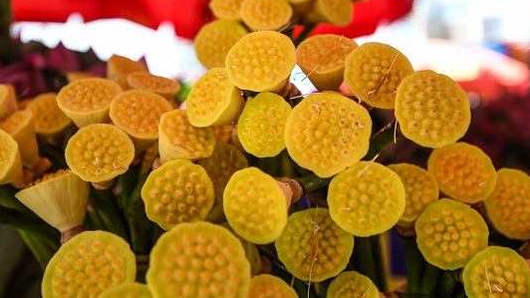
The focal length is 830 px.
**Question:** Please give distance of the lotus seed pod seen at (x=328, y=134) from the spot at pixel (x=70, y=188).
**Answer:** 0.273 meters.

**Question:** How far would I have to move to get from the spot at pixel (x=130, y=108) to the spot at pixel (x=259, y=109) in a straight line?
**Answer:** 0.165 meters.

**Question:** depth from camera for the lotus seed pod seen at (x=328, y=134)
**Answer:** 0.748 meters.

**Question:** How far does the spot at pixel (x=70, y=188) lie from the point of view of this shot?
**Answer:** 0.832 meters.

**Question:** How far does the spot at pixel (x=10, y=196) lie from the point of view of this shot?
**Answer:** 0.889 meters.

